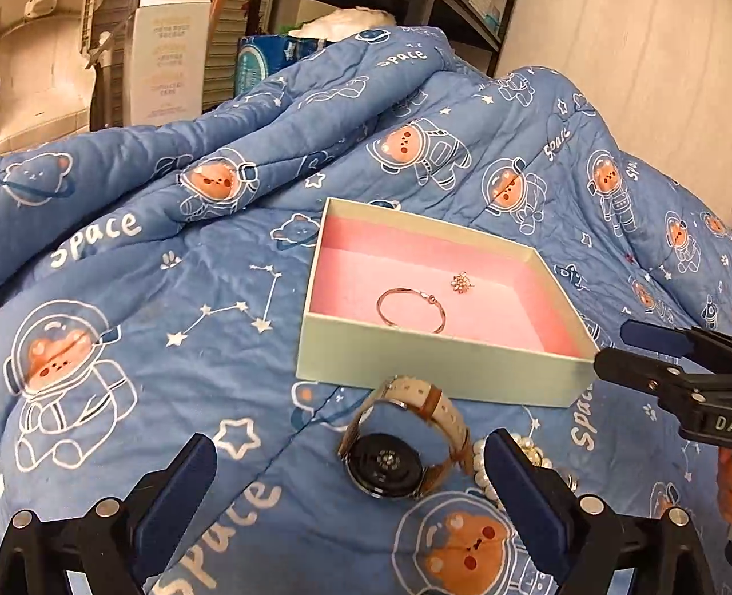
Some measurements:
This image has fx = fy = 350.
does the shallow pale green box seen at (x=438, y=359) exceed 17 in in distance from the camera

no

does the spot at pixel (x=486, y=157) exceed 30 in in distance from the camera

no

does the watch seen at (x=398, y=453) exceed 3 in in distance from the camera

yes

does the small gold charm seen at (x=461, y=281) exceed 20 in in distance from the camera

no

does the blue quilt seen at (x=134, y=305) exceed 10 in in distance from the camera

no

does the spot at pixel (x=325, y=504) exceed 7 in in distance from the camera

no

